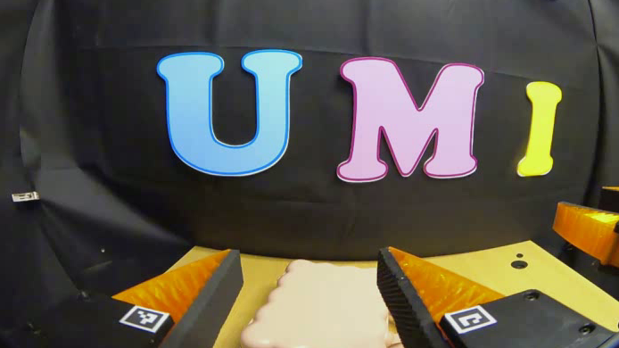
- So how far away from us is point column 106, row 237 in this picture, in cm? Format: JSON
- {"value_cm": 63.8}
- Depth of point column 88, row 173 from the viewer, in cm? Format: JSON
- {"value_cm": 60.2}
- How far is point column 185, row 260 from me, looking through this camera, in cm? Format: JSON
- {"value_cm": 68.3}
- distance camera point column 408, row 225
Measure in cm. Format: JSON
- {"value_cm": 65.7}
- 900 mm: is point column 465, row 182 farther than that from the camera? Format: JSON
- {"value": false}
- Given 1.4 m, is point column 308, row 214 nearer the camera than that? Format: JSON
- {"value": true}
